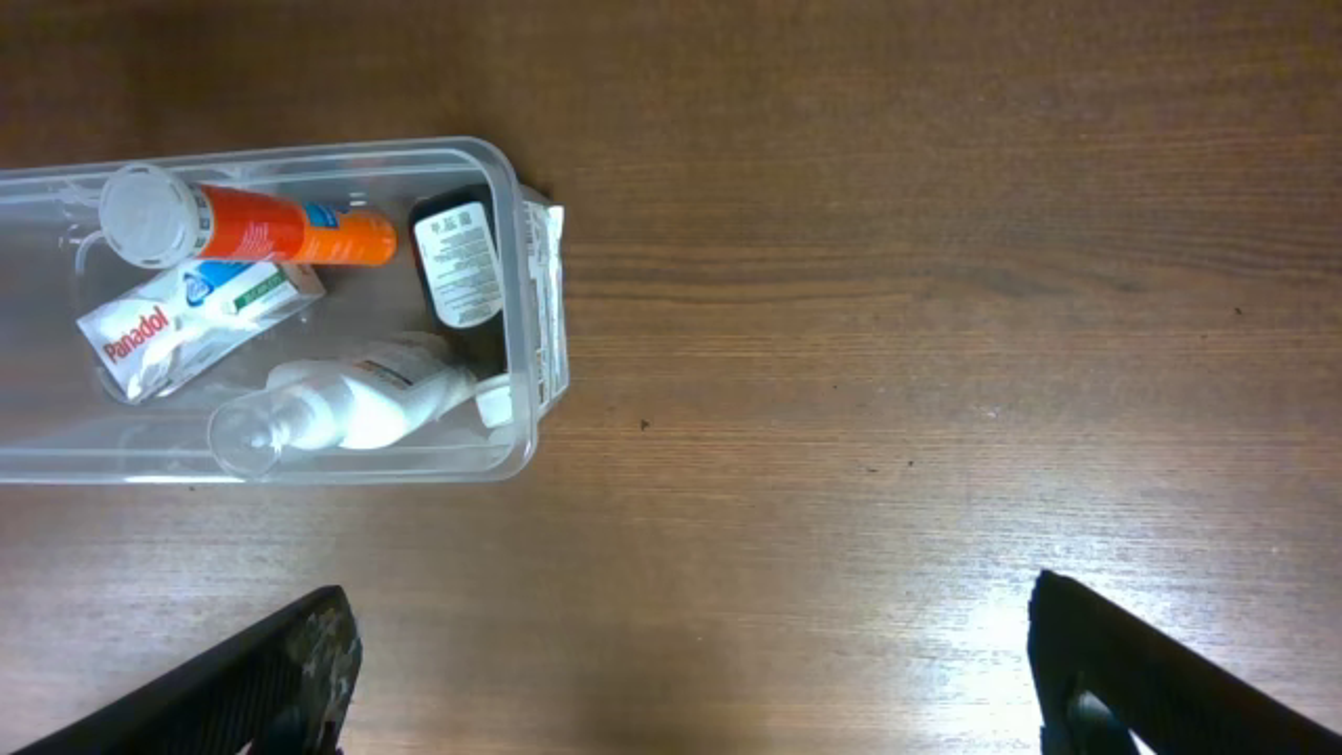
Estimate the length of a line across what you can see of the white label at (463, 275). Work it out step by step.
Actual span ≈ 5.4 cm
Opposite edges: (446, 212), (477, 323)
Apparent span = √((477 - 446)² + (323 - 212)²) = 115 px
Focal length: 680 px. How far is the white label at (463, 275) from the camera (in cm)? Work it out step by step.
Distance = focal length · actual span / apparent span = 680 · 5.4 / 115 = 31.9 cm
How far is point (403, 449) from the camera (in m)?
0.30
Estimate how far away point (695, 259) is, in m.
0.34
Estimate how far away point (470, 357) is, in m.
0.32
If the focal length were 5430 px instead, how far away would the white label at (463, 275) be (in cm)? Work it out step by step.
Distance = focal length · actual span / apparent span = 5430 · 5.4 / 115 = 255.0 cm
